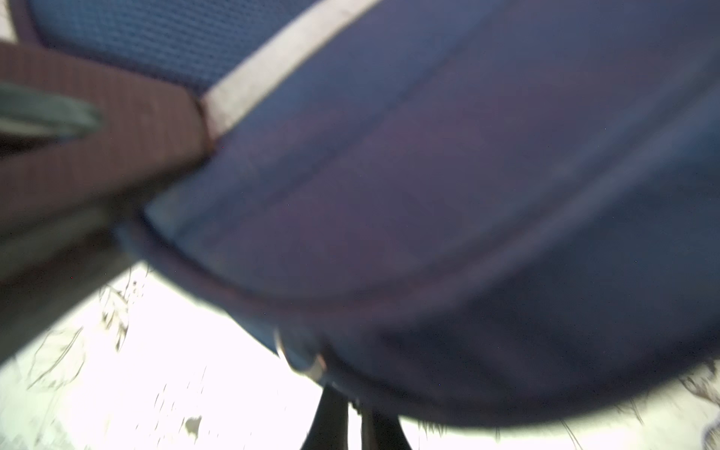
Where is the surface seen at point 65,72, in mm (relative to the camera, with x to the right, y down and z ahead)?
(-45, -22, 40)

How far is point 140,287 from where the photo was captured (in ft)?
0.666

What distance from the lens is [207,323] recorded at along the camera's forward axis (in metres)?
0.197

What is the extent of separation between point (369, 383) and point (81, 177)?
0.063 meters

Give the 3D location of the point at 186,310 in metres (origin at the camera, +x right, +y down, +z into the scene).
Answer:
(-0.131, 0.067, 0.199)

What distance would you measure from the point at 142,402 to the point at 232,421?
0.073 meters

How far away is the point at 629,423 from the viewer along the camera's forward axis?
0.174 metres

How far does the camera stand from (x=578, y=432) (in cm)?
17.5

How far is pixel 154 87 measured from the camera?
4.6 cm

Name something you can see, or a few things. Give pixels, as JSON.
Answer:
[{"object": "small metal ring", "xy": [302, 360]}]

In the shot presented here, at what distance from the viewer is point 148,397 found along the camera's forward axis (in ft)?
0.639

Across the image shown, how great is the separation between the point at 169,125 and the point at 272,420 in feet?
0.697

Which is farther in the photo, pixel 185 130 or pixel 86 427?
pixel 86 427

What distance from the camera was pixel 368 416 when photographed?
64 millimetres

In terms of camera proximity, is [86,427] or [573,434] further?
[86,427]

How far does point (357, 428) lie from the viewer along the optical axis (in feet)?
0.589

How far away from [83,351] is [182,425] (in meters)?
0.098

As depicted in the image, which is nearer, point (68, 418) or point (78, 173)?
point (78, 173)
